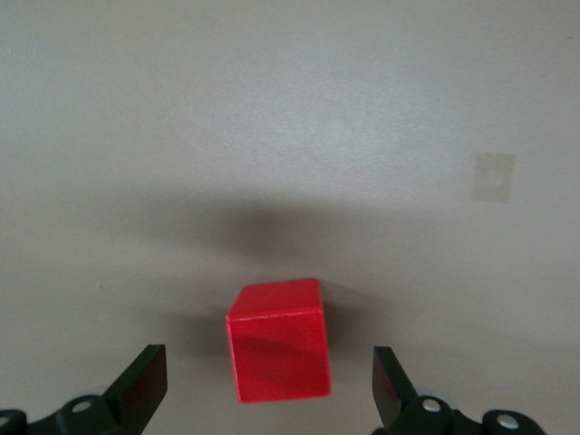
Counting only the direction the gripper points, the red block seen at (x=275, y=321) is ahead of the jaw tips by 0.5 cm.
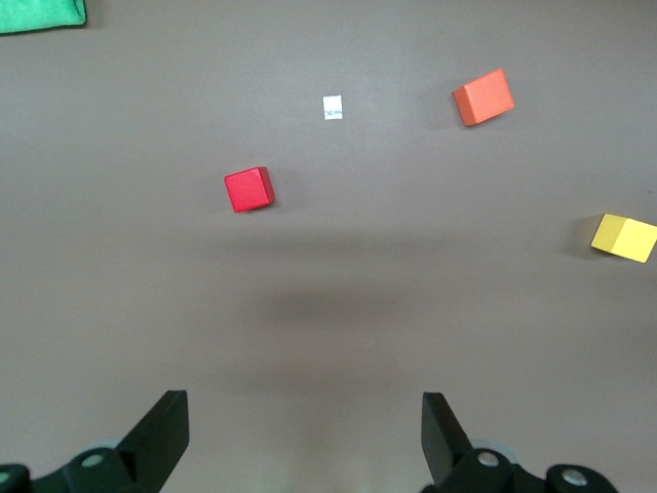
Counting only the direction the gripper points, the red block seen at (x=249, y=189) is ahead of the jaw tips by 36.8 cm.
